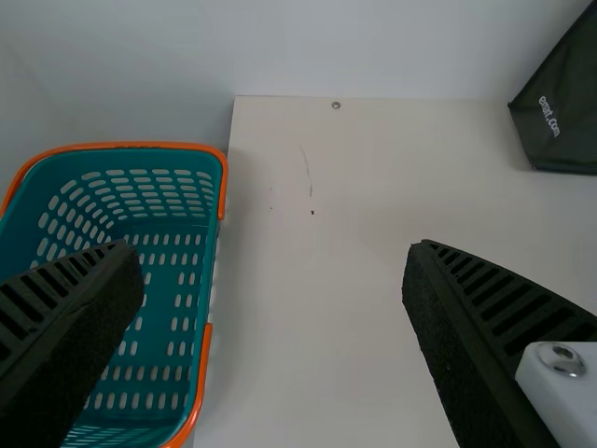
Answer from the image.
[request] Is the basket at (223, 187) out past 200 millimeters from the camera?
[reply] Yes.
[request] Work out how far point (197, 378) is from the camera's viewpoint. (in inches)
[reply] 13.2 inches.
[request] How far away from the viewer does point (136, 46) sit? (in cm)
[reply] 53.5 centimeters.
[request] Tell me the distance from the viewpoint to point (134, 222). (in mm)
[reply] 640 millimeters.
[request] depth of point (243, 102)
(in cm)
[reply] 60.8 centimeters.
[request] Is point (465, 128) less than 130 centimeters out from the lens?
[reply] Yes.
